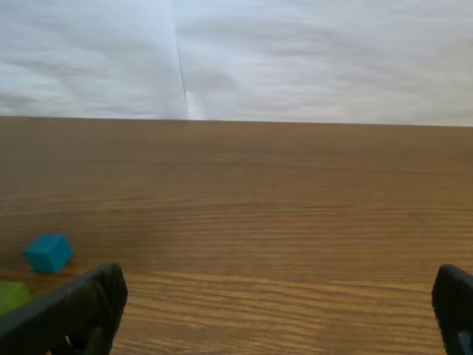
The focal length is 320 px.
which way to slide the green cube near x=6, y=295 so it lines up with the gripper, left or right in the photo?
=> right
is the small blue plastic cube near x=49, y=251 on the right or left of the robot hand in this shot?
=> left
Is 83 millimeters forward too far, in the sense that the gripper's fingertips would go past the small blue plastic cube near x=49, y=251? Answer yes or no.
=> no
